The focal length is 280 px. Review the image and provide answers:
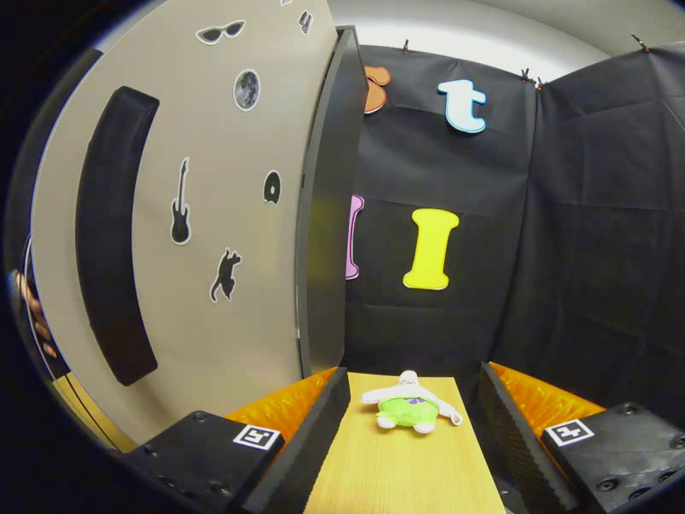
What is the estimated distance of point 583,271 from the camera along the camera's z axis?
1.590 feet

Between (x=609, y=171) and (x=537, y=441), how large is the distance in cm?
74.0

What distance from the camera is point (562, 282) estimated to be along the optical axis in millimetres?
550

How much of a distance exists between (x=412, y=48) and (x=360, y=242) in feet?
2.699

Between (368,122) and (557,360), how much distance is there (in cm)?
94.5

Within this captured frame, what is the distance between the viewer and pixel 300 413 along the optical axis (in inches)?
3.92

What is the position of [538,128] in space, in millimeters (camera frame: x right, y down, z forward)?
(609, -488, 629)

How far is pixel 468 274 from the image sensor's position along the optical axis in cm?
73.2

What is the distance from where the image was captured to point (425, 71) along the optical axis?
66.7cm

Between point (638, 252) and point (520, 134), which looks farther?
point (520, 134)

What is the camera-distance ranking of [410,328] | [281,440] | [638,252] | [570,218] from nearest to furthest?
[281,440] < [638,252] < [570,218] < [410,328]

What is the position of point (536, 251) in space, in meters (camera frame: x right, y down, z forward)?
(0.560, -0.014, 0.653)

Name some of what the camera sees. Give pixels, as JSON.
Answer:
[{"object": "table", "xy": [401, 488]}, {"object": "long dark handle", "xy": [111, 232]}, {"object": "open door", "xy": [205, 215]}]

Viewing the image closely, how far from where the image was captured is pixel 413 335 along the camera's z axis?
0.802m

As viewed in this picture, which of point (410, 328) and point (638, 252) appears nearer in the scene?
point (638, 252)

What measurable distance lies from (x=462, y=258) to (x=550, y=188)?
0.363 meters

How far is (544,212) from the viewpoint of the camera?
0.624 meters

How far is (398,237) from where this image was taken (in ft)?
2.475
